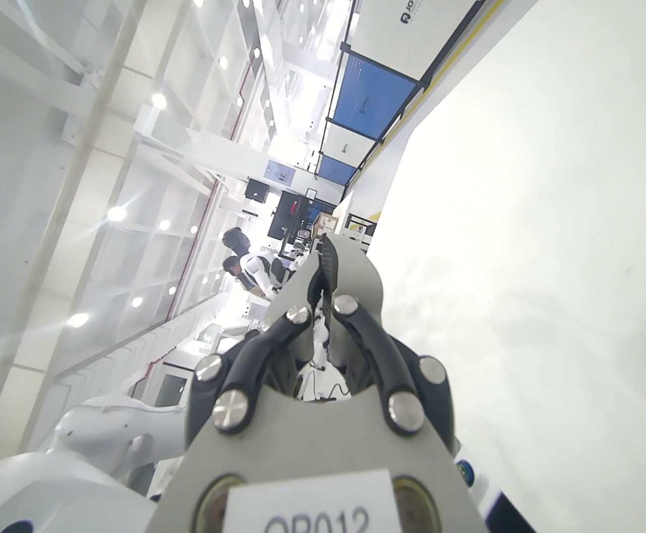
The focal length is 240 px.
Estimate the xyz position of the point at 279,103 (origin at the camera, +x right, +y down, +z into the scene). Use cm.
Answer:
(-110.6, -357.6, 536.8)

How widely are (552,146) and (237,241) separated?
190.6 centimetres

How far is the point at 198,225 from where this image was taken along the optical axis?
5437mm

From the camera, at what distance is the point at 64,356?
337.9 centimetres

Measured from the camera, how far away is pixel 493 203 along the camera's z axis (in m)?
0.283

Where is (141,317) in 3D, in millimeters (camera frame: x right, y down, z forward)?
(-3858, 1330, 4661)

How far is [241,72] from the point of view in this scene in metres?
4.854

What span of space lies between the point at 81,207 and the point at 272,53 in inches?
183.18

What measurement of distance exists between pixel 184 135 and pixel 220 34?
208.0cm

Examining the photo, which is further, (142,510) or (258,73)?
(258,73)

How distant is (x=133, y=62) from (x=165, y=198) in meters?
2.057

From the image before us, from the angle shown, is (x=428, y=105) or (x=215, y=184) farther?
(x=215, y=184)

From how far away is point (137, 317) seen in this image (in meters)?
4.545

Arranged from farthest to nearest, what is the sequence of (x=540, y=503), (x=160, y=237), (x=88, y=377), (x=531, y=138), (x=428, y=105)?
(x=160, y=237) → (x=88, y=377) → (x=428, y=105) → (x=531, y=138) → (x=540, y=503)

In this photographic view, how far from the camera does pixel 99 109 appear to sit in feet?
9.913

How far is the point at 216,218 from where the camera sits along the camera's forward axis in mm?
5604

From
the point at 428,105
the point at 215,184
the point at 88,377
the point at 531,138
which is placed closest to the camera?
the point at 531,138

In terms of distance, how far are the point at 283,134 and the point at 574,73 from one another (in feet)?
20.046

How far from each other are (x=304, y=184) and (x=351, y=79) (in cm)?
211.9

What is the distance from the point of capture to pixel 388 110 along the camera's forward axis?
10.515 ft

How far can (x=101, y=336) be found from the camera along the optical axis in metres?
3.935

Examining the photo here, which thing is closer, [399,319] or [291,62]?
[399,319]

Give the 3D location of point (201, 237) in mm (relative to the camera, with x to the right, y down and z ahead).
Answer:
(-2998, -386, 5395)
